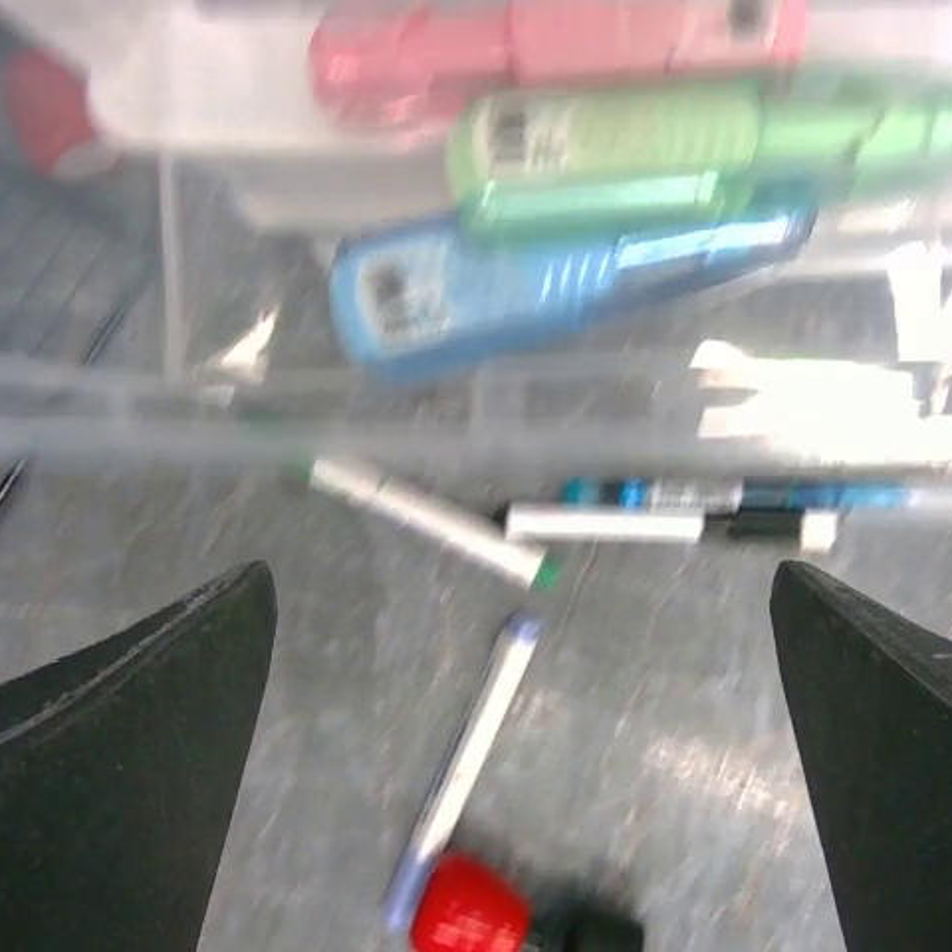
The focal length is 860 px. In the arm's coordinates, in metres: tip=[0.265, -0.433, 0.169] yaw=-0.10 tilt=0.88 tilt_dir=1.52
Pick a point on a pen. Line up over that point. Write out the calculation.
Pen: at (516, 643)
Where the gripper would land: (555, 533)
Error right in the image ≈ -0.014 m
Error up in the image ≈ -0.039 m
Image right, in the arm's axes = (cos(yaw), sin(yaw)) = (cos(-0.10), sin(-0.10)) = (0.995, -0.100)
Image up, in the arm's axes = (-sin(yaw), cos(yaw)) = (0.100, 0.995)
Move = error right × image right + error up × image up = -0.014 × (0.995, -0.100) + (-0.039) × (0.100, 0.995) = (-0.018, -0.037) m
Target = tip + move = (0.265, -0.433) + (-0.018, -0.037) = (0.247, -0.470) m
Distance to move = √((-0.018)² + (-0.037)²) = 0.041 m
Already lined up (within 0.02 m)? 0.041 ≥ 0.02, so no
